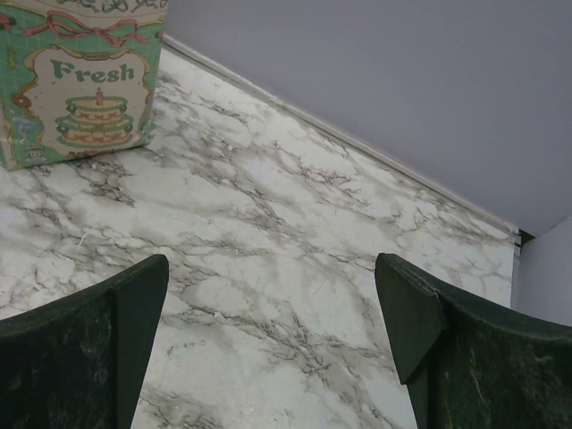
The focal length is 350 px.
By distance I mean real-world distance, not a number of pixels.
Prompt: Checking: how far is the spot at pixel (156, 194) from the spot at pixel (268, 226)? Reply in plain English.
Response: They're about 165 mm apart.

Prompt: Where along the depth axis is the spot at pixel (284, 248), counting from the camera? Reply in plain English.
Response: Roughly 501 mm.

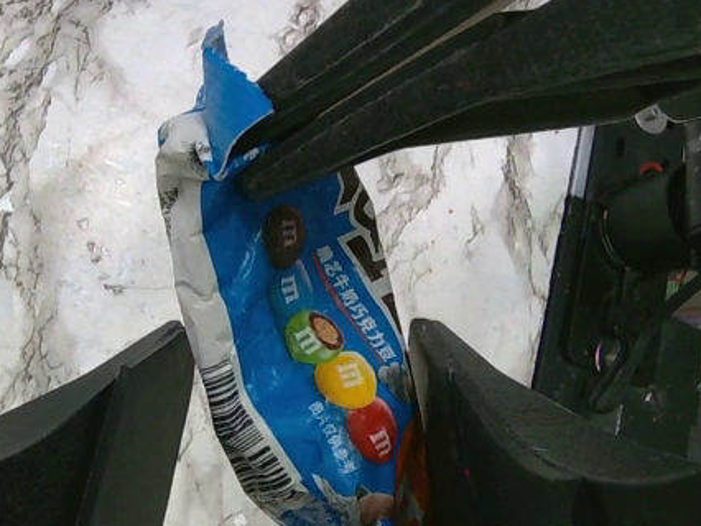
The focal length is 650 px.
Prompt: Checking: how far is the spot at pixel (2, 364) from the spot at pixel (116, 357)? Reply in plain English.
Response: They're about 221 mm apart.

Prompt: Where along the depth axis is the spot at pixel (116, 357), counting from the camera? Reply in plain English.
Response: Roughly 113 mm.

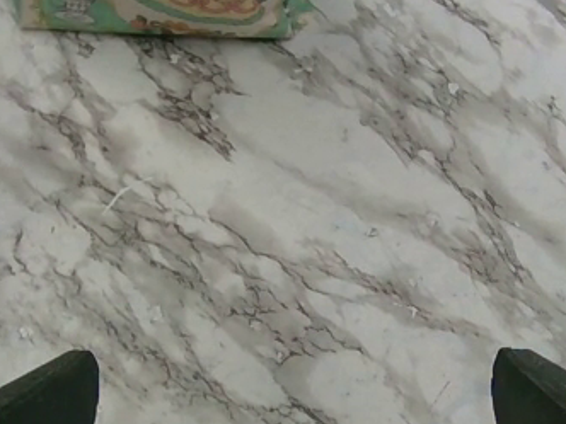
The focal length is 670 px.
Prompt: Checking: how far is the spot at pixel (299, 380) from the spot at pixel (544, 217)? Reply in plain English.
Response: They're about 216 mm apart.

Prompt: Where along the depth axis is the spot at pixel (132, 62), counting from the camera? Reply in plain English.
Response: Roughly 474 mm.

